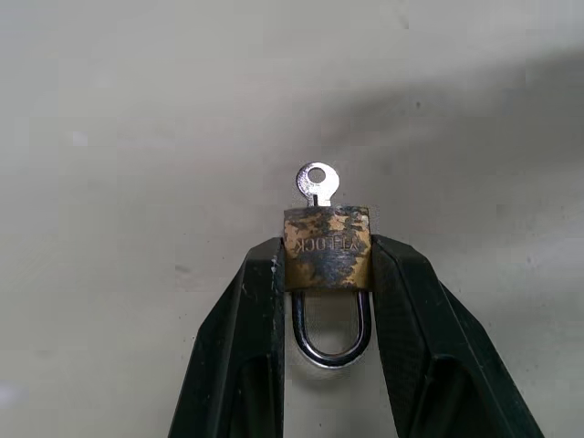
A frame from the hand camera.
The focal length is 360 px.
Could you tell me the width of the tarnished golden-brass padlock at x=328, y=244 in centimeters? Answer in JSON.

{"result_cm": 2.2}

